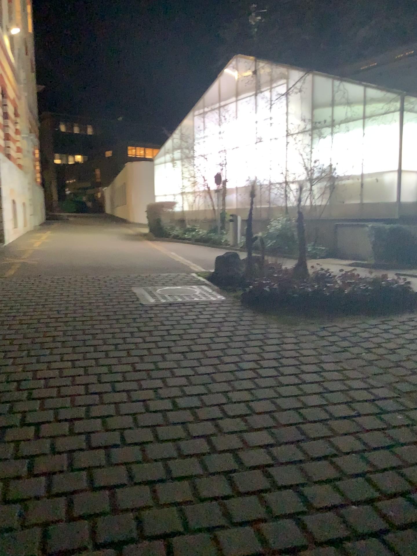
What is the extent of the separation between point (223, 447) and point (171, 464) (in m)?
0.35

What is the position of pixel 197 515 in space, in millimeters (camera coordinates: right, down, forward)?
(-45, 1100, 2084)

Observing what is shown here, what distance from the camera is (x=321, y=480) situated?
2.37 metres

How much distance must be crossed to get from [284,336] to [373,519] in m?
2.81

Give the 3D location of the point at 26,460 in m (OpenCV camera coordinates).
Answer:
(-0.98, 1.02, 2.48)

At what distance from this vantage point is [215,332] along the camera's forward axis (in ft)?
16.3

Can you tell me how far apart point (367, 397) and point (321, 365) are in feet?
2.28

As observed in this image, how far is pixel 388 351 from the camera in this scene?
14.2ft

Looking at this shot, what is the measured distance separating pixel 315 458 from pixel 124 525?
3.67 feet

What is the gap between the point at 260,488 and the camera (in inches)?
90.3

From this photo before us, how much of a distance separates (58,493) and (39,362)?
192 centimetres

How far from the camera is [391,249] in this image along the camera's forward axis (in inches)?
185

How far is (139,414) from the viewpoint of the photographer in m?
3.04

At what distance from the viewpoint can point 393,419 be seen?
3.02m

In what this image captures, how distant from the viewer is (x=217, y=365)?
401 cm

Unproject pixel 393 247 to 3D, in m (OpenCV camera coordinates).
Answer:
(1.88, -0.25, 4.66)

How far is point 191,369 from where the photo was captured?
389cm
